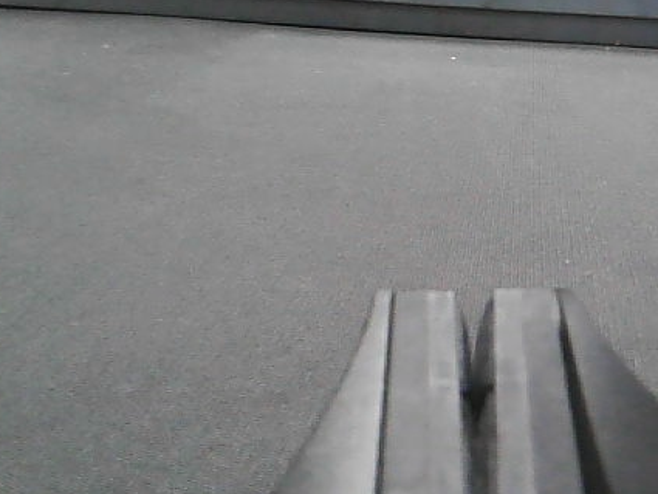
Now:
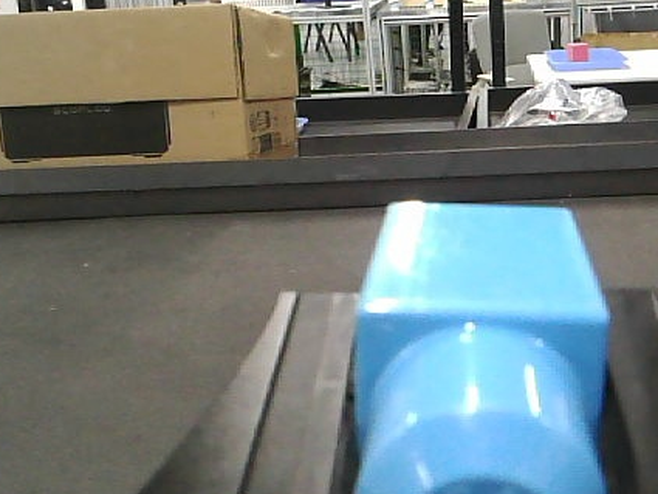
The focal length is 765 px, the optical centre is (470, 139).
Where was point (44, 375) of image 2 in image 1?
[50, 122]
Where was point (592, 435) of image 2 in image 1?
out of view
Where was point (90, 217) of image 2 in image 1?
[115, 12]
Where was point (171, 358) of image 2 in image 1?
[184, 123]
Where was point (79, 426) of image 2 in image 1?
[82, 163]
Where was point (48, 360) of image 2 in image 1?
[57, 111]
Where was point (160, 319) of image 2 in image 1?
[176, 93]
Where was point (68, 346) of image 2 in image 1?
[79, 103]
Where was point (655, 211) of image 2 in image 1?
out of view
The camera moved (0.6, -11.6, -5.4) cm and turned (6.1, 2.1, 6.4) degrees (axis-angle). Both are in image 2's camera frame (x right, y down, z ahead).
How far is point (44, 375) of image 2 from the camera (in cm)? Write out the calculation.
Same point in image 1: (50, 122)
Lens distortion: small
With the camera's turn undone = (50, 122) rotated by (-6.1, -2.1, -6.4) degrees = (15, 254)
Shift in y = 254 - 375 = -121 px
Pixels from centre = 254 - 139 = 115 px
Depth = (focal length * move down - pixels from centre * move ahead) / shift = (765 * (-11.6) - 115 * (-5.4)) / (-121) = (-8874 - (-621)) / (-121) = -8253 / (-121) = 68.2 cm
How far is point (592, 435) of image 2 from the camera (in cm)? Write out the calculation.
Same point in image 1: out of view, so can't triangulate
Estimated depth ≈ 8.3 cm
